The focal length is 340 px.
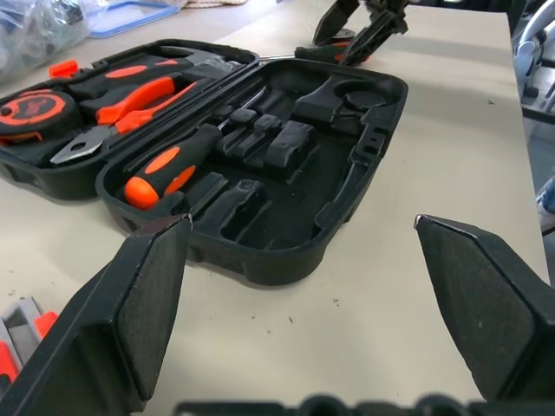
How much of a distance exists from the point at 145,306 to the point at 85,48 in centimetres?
53.8

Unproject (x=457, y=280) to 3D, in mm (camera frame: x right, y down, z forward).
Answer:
(43, 17, 82)

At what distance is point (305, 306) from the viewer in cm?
17.5

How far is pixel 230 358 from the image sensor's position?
0.509 ft

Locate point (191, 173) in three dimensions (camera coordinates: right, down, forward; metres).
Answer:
(-0.056, -0.023, 0.224)

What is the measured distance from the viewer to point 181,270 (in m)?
0.097

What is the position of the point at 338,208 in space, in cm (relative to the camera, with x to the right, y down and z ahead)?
(3.3, 0.0, 18.3)

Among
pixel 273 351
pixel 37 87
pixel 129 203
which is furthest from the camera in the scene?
pixel 37 87

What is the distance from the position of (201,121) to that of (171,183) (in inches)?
2.90

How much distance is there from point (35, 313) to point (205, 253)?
0.282 ft

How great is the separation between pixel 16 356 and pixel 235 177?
0.150 m

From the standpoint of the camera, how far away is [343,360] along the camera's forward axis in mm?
152

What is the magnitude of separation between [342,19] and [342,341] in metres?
0.396

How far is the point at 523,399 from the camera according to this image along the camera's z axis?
63 mm

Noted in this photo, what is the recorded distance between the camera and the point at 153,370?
0.072 metres

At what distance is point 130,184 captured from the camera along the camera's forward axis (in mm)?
200

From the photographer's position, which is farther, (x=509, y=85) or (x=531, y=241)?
(x=509, y=85)

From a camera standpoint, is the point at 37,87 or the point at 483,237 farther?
the point at 37,87

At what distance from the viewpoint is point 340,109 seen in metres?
0.278

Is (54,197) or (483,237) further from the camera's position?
(54,197)

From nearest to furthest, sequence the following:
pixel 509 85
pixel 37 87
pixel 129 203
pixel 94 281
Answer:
pixel 94 281, pixel 129 203, pixel 37 87, pixel 509 85

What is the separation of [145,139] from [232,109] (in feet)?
0.258

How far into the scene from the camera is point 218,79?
303 mm
